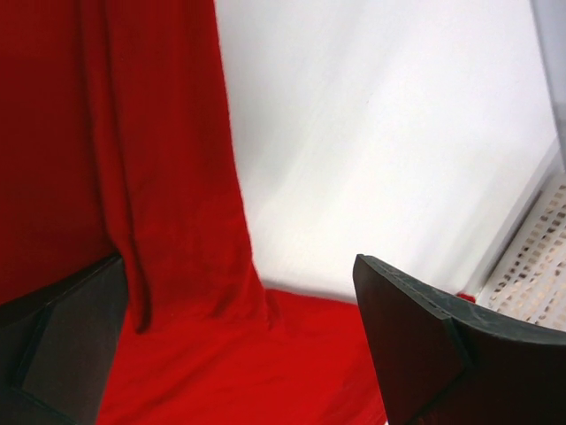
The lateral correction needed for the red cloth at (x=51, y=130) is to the left.
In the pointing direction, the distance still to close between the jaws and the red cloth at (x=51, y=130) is 0.8 cm.
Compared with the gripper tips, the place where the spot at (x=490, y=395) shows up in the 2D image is lower.
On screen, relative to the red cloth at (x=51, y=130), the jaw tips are lower.
